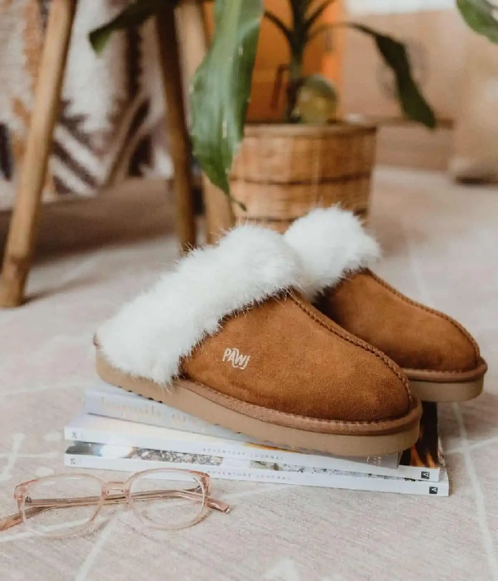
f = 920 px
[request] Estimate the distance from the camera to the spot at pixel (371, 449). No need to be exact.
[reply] 624 mm.
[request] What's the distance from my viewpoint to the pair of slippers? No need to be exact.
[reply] 650 mm.
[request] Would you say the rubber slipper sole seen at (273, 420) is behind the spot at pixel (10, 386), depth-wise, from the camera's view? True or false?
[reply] False.
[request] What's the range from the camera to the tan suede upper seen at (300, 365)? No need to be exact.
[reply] 644 mm.
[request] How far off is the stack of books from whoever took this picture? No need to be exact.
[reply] 673 mm.
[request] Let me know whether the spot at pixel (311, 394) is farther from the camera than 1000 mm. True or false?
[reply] False.
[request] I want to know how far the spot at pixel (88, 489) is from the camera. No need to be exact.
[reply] 667 mm.
